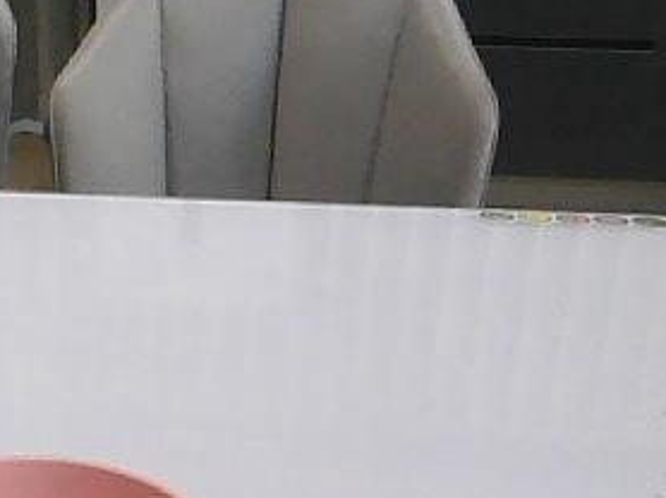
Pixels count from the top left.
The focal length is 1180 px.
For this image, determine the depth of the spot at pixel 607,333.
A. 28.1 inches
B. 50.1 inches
A
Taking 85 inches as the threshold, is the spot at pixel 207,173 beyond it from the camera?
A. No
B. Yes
A
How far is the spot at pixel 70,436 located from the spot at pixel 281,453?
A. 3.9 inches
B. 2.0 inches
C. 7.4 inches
A
